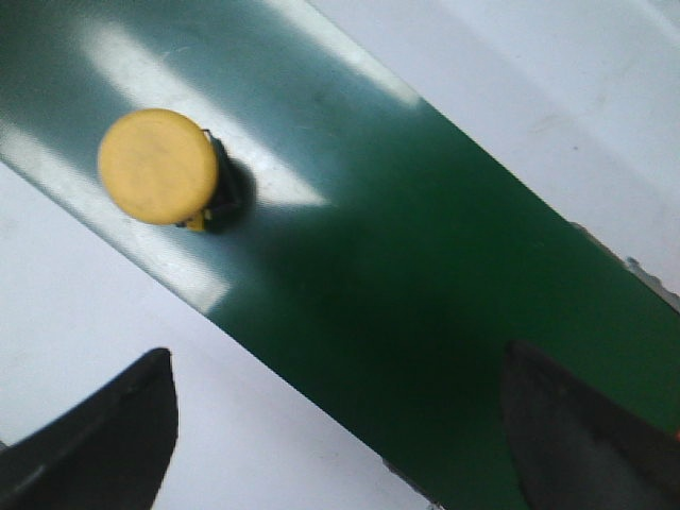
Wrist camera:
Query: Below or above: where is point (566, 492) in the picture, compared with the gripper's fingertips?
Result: below
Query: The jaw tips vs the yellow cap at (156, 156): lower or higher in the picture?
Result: lower
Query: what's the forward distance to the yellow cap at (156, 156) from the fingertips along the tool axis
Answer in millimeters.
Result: 71
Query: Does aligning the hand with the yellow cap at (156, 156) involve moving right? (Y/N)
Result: N
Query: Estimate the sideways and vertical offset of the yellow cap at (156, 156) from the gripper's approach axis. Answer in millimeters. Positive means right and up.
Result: [-62, 37]
